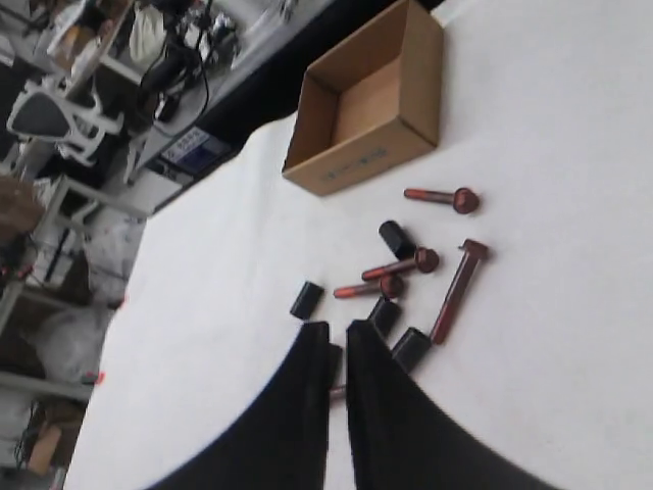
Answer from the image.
- Check whether the distance from the camera to the spot at [288, 461] exceeds 0.11 metres.
= No.
- Which is nearer in depth, the spot at [96, 39] or the spot at [456, 102]?
= spot at [456, 102]
- Estimate the camera's range to the spot at [616, 201]. Give it in meters.
= 0.297
- Distance of the spot at [517, 144] from the lens (meters)?
= 0.376
- From this vantage point, how far off is the spot at [292, 157] (meters)?
= 0.531
- How far does the camera sit from the spot at [461, 388] (meters)?
= 0.309
